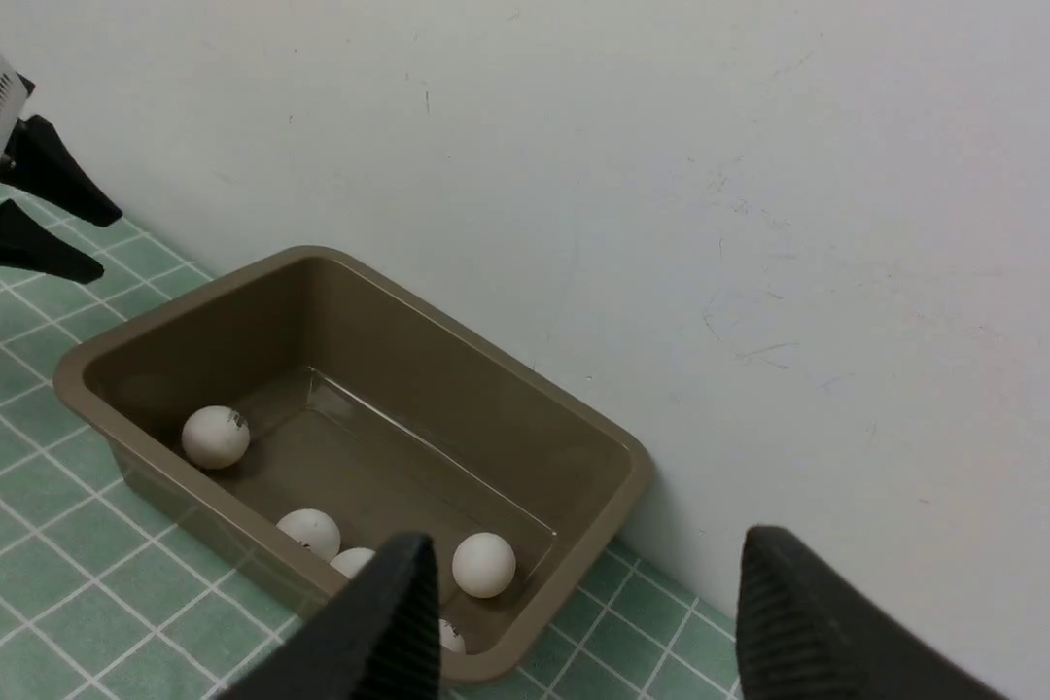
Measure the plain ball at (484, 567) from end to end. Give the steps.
Actual span ≈ 4.0 cm
Edges: (484, 533), (484, 598)
Apparent span = 598 - 533 = 65 px
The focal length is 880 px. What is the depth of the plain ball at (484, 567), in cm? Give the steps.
Distance from the camera = focal length × actual span / apparent span = 880 × 4.0 / 65 = 54.2 cm
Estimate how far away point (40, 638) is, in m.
0.462
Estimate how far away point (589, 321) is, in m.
0.582
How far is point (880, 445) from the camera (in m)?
0.521
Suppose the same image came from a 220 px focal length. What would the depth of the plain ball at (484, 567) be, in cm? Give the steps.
Distance from the camera = focal length × actual span / apparent span = 220 × 4.0 / 65 = 13.5 cm
